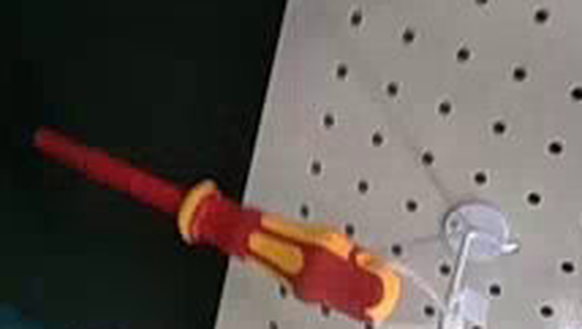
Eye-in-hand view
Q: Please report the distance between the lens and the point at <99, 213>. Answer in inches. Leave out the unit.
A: 16.9
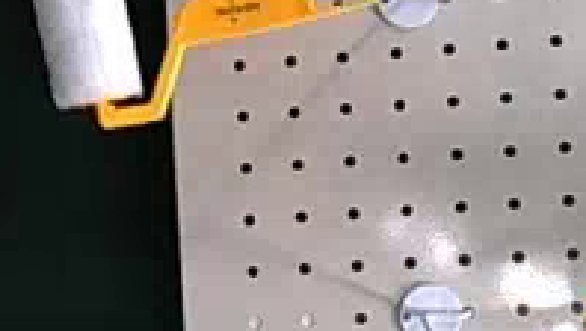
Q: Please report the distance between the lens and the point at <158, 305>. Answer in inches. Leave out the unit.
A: 15.5
